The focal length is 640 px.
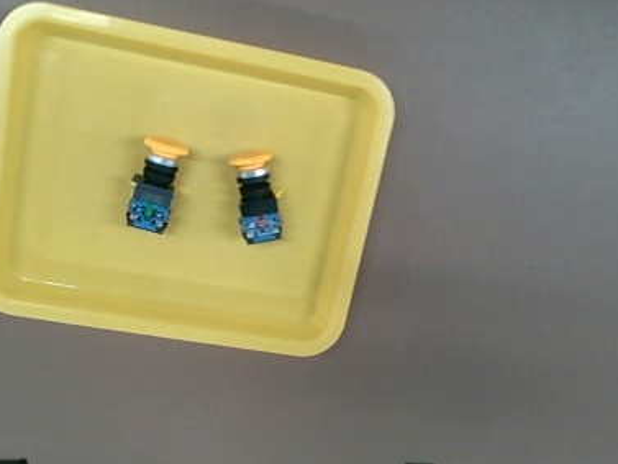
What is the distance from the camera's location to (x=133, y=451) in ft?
2.011

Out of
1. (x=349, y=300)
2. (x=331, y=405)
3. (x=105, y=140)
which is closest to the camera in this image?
(x=105, y=140)

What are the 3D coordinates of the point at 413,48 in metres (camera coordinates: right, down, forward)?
(0.092, -0.163, 0.575)

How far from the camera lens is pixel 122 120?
0.544 metres

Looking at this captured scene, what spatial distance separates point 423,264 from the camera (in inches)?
24.47

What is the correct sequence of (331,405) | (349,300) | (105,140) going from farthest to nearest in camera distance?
(331,405) > (349,300) > (105,140)

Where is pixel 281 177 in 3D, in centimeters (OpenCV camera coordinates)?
(-2.6, -4.9, 58.1)

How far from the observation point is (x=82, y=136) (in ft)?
1.776

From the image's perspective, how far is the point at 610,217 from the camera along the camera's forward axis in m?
0.644

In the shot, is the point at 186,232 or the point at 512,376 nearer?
the point at 186,232

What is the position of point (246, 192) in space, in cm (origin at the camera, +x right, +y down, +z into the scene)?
(-5.5, -3.4, 55.0)

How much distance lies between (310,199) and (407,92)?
0.425 ft

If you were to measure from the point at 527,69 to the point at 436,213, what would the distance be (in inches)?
6.06

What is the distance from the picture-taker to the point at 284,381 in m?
0.624

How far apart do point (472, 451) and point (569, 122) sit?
1.147 ft

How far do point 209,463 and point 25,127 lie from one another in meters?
0.367

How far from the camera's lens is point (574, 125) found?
617 mm

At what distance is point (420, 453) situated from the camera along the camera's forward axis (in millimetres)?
667

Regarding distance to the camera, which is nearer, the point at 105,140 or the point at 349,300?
the point at 105,140

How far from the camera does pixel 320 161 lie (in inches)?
22.97

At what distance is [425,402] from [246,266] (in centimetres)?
23.6

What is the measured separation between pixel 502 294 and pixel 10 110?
1.594 ft

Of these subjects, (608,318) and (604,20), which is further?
(608,318)
